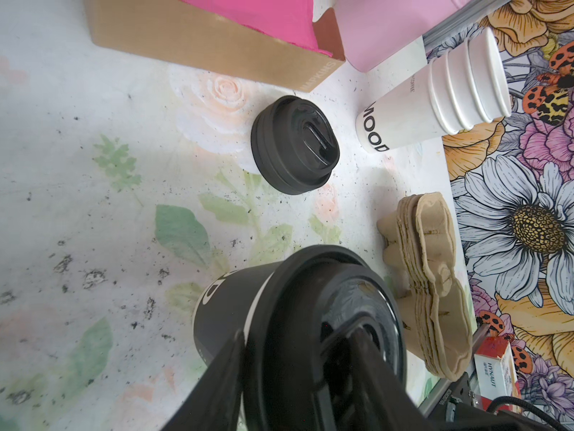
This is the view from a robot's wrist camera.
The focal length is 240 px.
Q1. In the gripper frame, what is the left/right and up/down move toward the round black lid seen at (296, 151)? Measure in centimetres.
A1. left by 0.3, then up by 3.5

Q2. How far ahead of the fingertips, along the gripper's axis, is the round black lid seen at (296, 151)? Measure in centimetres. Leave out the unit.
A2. 14.5

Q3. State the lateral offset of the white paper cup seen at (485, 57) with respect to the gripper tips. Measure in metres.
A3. right by 0.177

